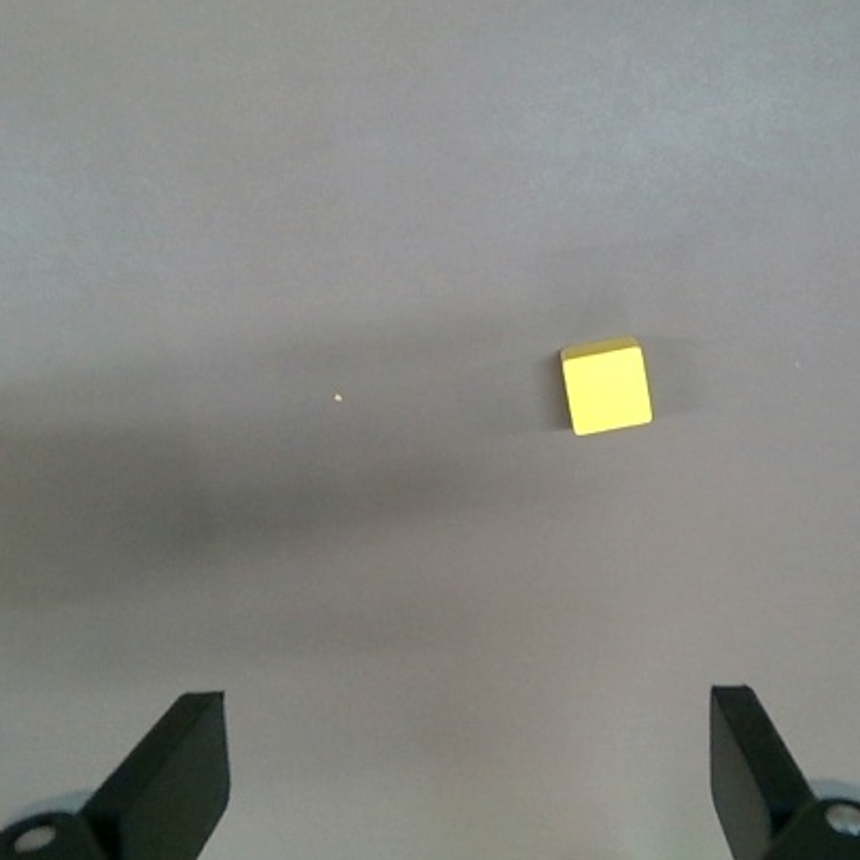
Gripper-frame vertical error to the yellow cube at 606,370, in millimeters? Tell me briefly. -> It's 39 millimeters up.
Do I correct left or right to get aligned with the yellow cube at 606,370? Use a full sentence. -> Relative to the gripper, the yellow cube at 606,370 is on the right.
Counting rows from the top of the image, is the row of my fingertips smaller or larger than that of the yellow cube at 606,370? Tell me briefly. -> The row number is larger for the fingertips.
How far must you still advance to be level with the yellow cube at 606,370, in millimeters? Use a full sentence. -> Depth-wise, along the approach, the yellow cube at 606,370 lies in front of the fingers by 372 millimeters.
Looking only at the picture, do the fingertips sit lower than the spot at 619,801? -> No.
